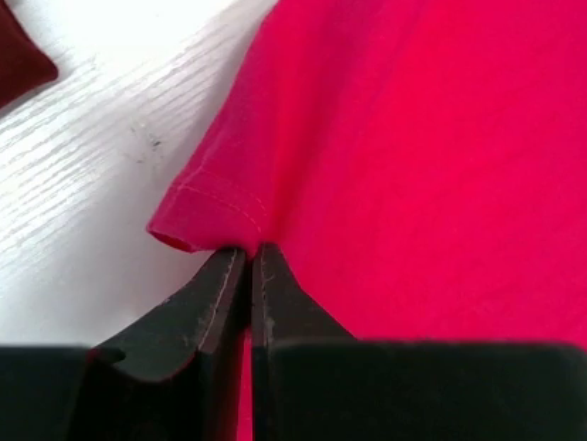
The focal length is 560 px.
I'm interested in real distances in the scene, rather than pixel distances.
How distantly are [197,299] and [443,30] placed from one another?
6.51 inches

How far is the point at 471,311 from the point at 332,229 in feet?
0.249

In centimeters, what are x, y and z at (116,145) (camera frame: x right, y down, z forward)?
(-6.3, -2.7, 19.3)

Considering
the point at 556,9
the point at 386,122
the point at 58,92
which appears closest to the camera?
the point at 58,92

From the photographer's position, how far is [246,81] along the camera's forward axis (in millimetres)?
185

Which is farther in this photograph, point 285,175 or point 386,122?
point 386,122

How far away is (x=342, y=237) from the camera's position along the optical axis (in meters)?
0.212

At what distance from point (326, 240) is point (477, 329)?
0.083 meters

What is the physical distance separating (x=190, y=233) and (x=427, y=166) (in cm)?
11.0

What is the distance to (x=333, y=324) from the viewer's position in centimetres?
9.1

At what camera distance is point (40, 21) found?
0.180m

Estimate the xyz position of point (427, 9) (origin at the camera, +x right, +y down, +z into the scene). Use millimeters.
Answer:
(52, -81, 210)

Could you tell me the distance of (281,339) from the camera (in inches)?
3.21

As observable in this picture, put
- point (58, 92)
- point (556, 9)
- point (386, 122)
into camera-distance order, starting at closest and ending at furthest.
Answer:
point (58, 92) → point (386, 122) → point (556, 9)

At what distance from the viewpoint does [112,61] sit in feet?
0.618

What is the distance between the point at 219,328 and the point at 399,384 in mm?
59

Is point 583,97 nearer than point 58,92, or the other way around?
point 58,92

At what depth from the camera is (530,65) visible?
0.233 meters

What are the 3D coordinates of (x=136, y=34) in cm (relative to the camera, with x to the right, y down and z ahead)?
(-5.5, -6.5, 19.0)

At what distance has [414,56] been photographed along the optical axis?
213 mm

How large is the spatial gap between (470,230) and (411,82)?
0.218 feet

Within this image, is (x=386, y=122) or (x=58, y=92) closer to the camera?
(x=58, y=92)

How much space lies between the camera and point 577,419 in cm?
3.3
